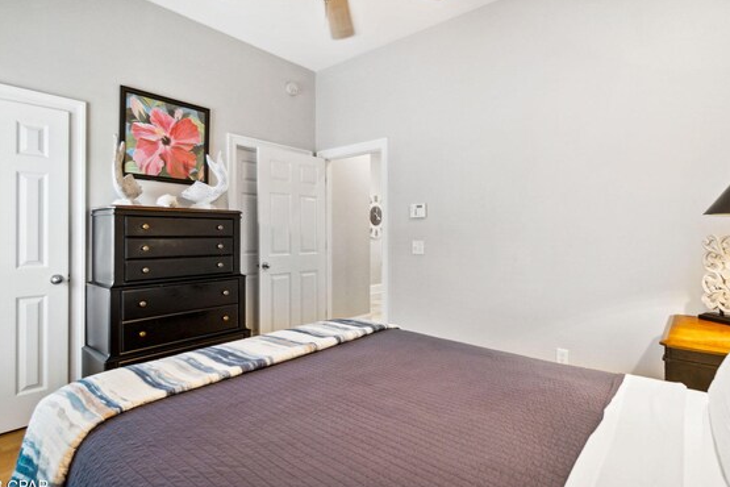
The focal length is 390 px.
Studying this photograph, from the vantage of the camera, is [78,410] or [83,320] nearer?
[78,410]

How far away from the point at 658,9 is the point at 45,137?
149 inches

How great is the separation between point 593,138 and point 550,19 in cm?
91

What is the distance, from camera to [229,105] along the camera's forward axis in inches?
133

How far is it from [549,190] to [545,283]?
0.65m

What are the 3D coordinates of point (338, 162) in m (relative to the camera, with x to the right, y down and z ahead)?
(-0.30, -0.96, 4.57)

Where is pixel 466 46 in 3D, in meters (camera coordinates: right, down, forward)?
(0.81, -1.57, 3.01)

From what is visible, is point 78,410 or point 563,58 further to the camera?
point 563,58

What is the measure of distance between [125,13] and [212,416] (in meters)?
2.98

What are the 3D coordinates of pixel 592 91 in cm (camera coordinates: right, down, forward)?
(147, -98, 243)

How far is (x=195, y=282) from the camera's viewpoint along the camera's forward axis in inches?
105

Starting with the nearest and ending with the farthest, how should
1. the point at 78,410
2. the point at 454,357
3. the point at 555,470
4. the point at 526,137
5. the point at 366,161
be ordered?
the point at 555,470 < the point at 78,410 < the point at 454,357 < the point at 526,137 < the point at 366,161

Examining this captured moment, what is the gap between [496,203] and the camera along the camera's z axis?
2873 mm

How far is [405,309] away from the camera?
345 cm

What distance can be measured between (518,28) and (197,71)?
252 cm

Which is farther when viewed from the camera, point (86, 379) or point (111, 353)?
point (111, 353)

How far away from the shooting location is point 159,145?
9.68ft

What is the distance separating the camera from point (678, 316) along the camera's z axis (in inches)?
81.6

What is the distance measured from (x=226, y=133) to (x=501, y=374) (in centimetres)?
297

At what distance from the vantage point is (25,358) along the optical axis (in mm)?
2423

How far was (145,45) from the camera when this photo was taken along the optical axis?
287 centimetres

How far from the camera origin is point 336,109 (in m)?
3.93

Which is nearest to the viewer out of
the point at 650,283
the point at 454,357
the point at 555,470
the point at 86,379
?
the point at 555,470
